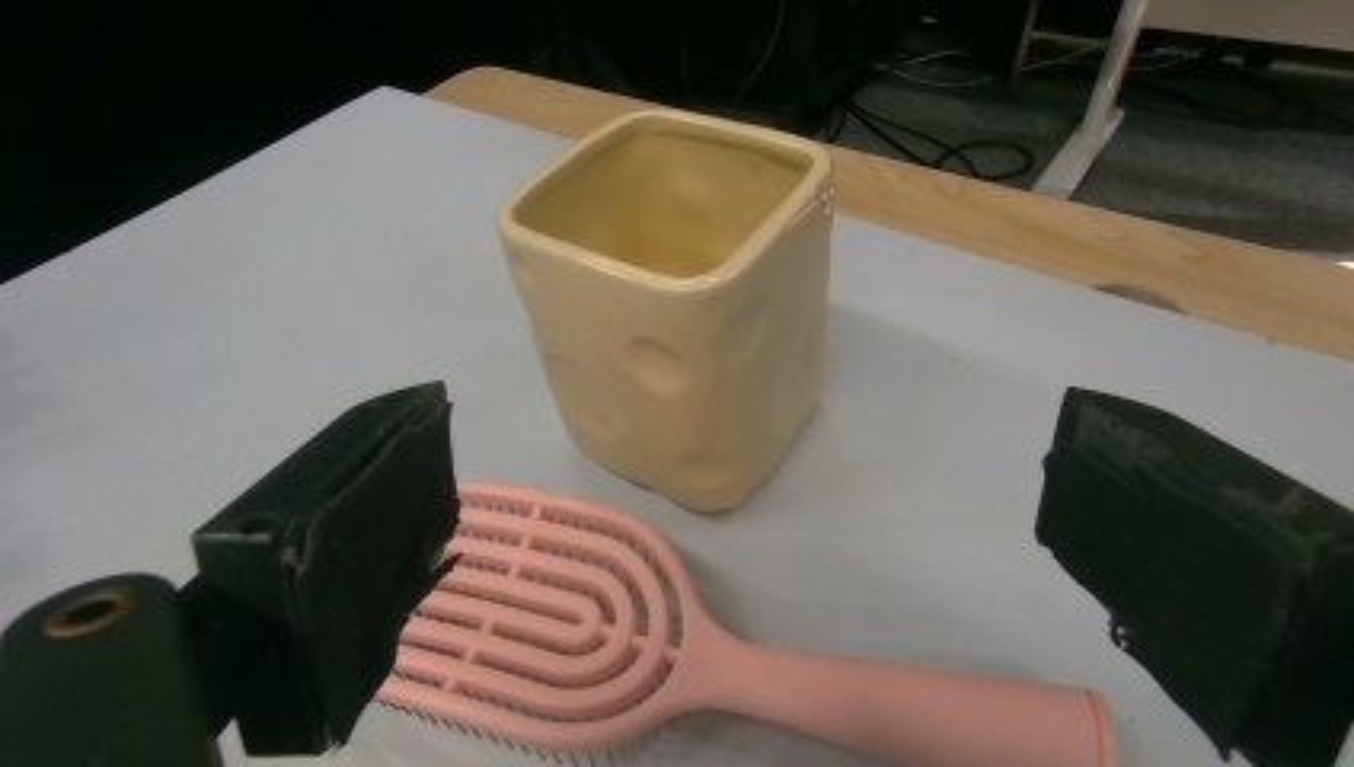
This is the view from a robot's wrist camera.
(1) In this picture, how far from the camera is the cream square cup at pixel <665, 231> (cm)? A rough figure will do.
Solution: Maybe 26cm.
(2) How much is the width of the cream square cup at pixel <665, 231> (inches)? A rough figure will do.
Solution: About 4in across.
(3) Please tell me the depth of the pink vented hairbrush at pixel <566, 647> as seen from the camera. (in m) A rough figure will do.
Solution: It's about 0.20m away.
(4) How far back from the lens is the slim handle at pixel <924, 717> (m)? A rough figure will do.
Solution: Approximately 0.18m.
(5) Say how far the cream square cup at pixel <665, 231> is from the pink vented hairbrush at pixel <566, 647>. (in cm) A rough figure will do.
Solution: Around 15cm, point to point.
